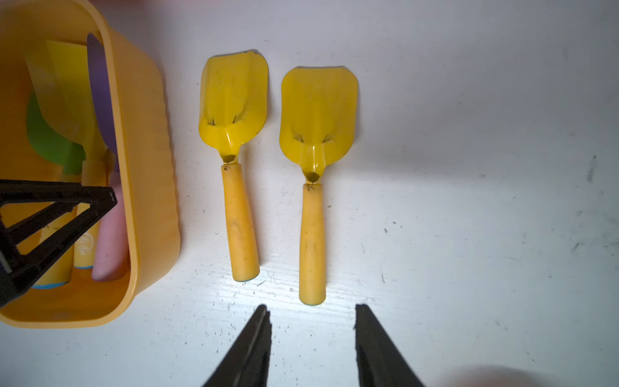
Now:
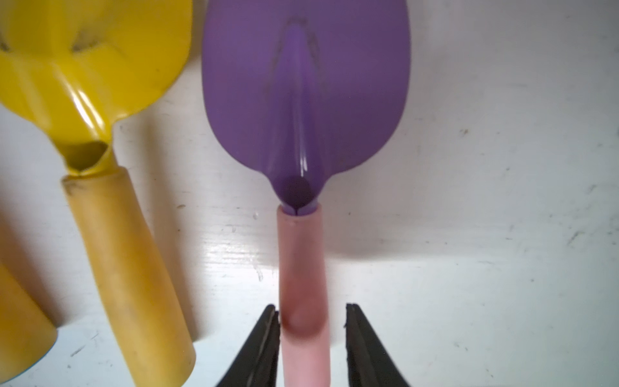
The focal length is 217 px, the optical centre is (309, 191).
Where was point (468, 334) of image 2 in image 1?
[504, 315]
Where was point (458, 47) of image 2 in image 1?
[472, 136]
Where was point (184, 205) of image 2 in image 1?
[331, 205]
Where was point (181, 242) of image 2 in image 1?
[325, 224]
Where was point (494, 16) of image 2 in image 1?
[490, 122]
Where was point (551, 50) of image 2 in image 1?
[527, 136]
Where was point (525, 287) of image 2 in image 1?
[543, 282]
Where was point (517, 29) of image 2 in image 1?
[505, 127]
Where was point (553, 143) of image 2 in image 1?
[541, 184]
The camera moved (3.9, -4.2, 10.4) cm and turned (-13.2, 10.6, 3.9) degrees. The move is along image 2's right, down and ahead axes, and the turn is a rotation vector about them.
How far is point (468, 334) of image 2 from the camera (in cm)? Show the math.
In image 1: (504, 315)
Lens distortion: small, but non-square pixels can throw off triangulation
Estimated depth ≈ 13.7 cm
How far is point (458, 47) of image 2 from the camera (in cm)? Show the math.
In image 1: (472, 136)
Lens distortion: small, but non-square pixels can throw off triangulation
Estimated depth ≈ 9.2 cm
